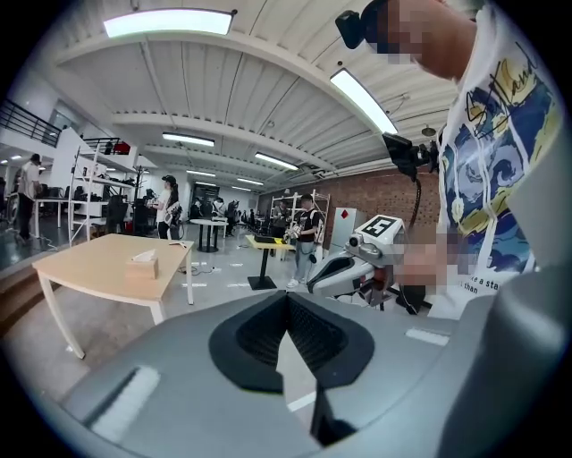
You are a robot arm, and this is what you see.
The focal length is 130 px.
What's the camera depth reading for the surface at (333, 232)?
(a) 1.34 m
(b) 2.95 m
b
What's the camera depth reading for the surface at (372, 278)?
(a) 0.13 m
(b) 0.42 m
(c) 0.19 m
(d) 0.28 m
c
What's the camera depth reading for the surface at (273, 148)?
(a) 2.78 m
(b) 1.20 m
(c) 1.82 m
a
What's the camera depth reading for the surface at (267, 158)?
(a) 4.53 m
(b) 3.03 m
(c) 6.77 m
b
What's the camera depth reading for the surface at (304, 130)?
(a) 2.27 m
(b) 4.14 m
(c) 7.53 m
a
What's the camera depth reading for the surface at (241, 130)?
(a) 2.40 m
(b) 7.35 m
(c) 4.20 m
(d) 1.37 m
a
